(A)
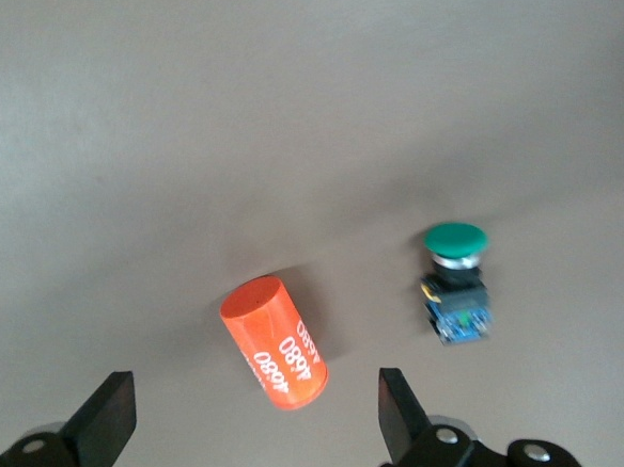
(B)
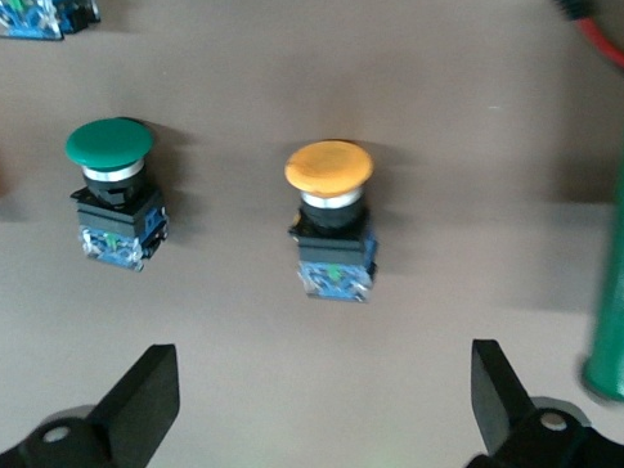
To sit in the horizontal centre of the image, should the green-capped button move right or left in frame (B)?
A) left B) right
B)
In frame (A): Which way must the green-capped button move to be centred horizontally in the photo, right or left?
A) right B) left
B)
